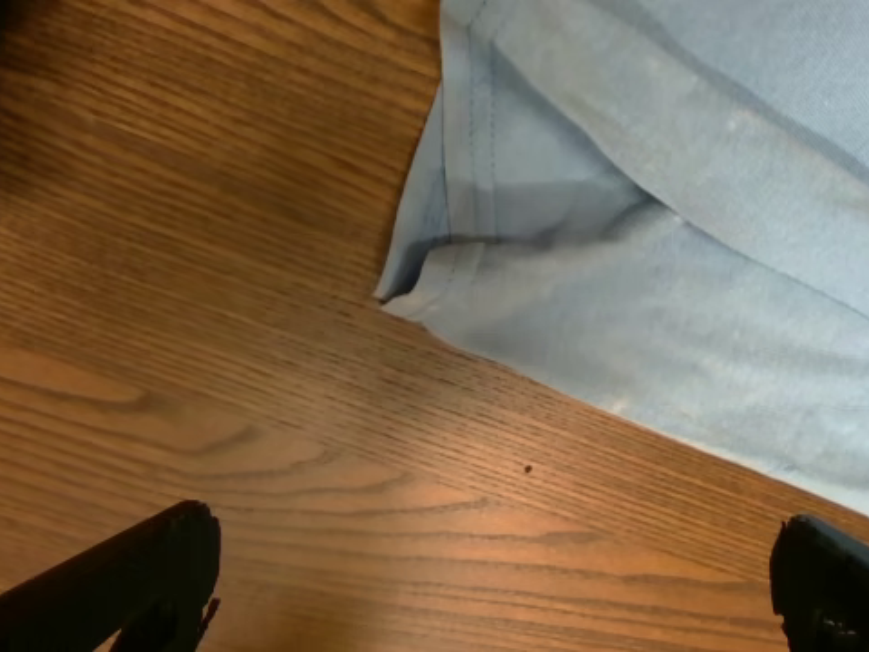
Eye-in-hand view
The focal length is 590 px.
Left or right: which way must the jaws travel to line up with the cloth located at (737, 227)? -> right
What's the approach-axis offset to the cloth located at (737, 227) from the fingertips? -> 0.107 m
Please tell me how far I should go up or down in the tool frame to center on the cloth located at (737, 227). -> up 0.020 m
